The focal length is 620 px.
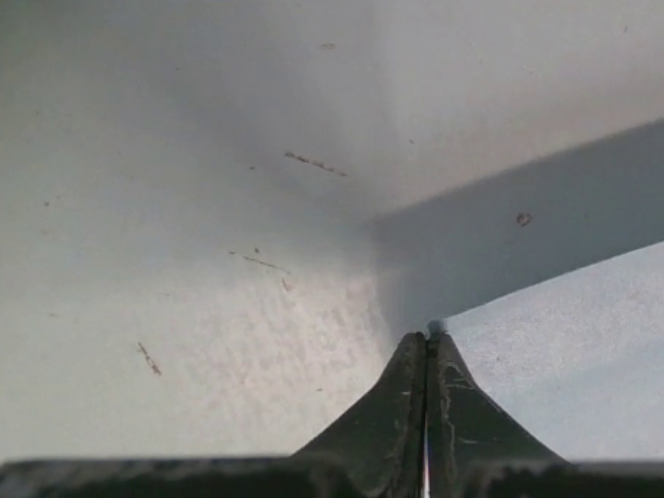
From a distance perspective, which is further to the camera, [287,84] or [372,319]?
[372,319]

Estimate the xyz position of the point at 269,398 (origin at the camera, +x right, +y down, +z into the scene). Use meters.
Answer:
(-0.017, 0.042, 0.178)

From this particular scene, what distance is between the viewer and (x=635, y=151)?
6.25 inches

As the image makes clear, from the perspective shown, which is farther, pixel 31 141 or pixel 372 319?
pixel 372 319

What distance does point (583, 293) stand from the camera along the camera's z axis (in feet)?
0.523

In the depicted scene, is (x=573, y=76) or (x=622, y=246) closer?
(x=573, y=76)

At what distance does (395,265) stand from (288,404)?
0.169 feet

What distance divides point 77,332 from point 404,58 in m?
0.103

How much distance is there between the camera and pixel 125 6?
0.445 feet

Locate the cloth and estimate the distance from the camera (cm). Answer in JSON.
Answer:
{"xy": [657, 349], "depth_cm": 17.4}

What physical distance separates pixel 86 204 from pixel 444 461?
4.29 inches

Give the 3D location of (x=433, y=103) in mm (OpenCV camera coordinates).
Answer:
(25, -35, 149)

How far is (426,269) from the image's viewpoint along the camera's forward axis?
0.548 ft

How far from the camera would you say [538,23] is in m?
0.143

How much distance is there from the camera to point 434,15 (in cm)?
14.1

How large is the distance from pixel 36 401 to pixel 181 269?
5.2cm

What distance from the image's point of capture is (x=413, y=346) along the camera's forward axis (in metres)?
0.130

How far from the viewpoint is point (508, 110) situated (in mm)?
151
